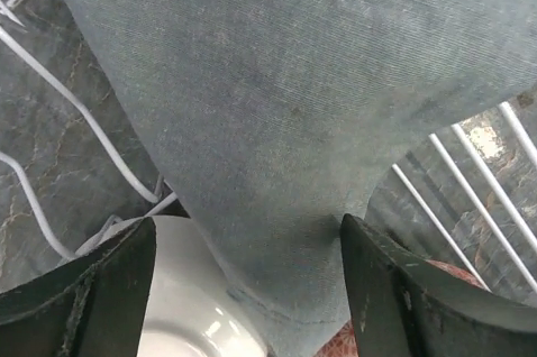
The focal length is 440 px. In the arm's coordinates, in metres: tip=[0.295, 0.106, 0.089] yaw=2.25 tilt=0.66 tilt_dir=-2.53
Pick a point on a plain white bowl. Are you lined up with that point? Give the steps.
Plain white bowl: at (202, 351)
Spot straight below the gripper: (247, 228)
Error right in the picture ≈ -0.018 m
Error up in the picture ≈ -0.059 m
Picture right, in the arm's axes = (cos(yaw), sin(yaw)) = (cos(2.25), sin(2.25)) = (-0.628, 0.778)
Picture up, in the arm's axes = (-sin(yaw), cos(yaw)) = (-0.778, -0.628)
Move = error right * picture right + error up * picture up = -0.018 * (-0.628, 0.778) + (-0.059) * (-0.778, -0.628) = (0.057, 0.023) m
Target = tip + move = (0.295, 0.106) + (0.057, 0.023) = (0.352, 0.129) m
Length of the move = sqrt(0.057^2 + 0.023^2) = 0.061 m
Lined up (within 0.02 m)? 0.061 >= 0.02, so no
